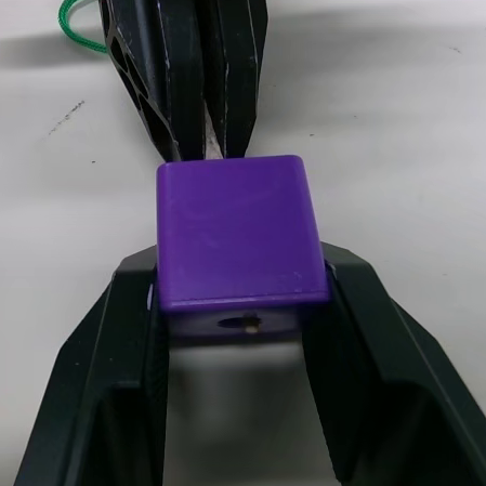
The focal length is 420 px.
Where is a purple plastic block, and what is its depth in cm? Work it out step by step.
Position in the image: (238, 239)
Edge pixels: (158, 241), (316, 230)
Size in pixels = √((316 - 158)² + (241 - 230)²) = 158 px
Physical size ≈ 2.7 cm
Distance from the camera = focal length · physical size / size in pixels = 420 · 2.7 / 158 = 7.2 cm
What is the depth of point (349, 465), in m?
0.065
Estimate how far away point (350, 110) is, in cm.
12.1
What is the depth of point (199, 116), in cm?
9.2
